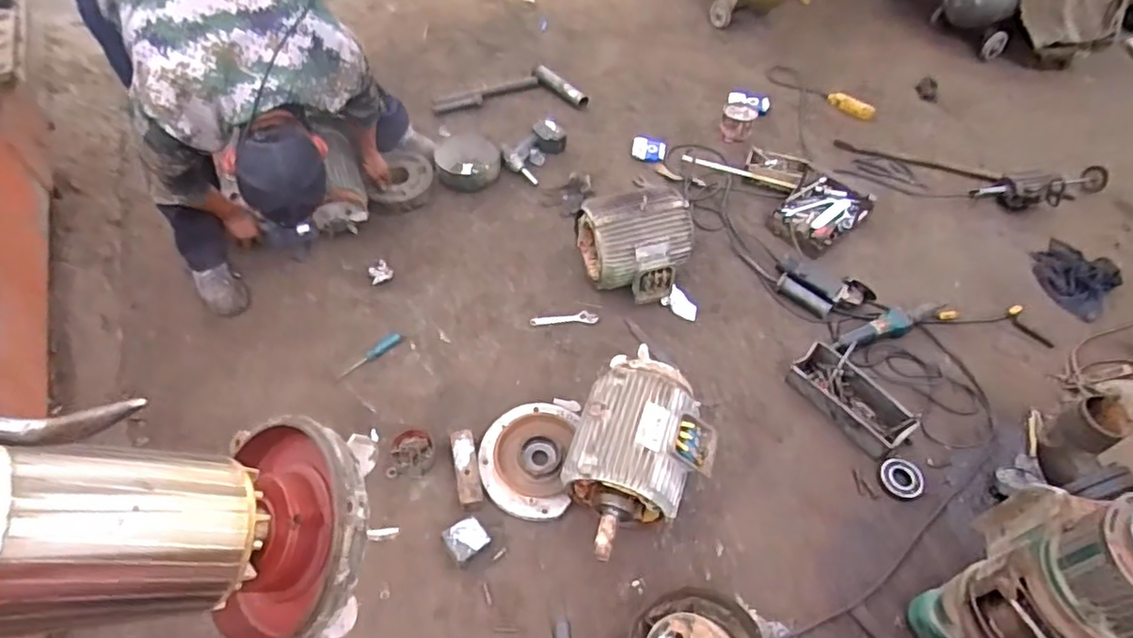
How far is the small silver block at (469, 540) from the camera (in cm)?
136.6
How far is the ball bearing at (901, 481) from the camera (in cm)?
149.5
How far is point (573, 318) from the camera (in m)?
1.77
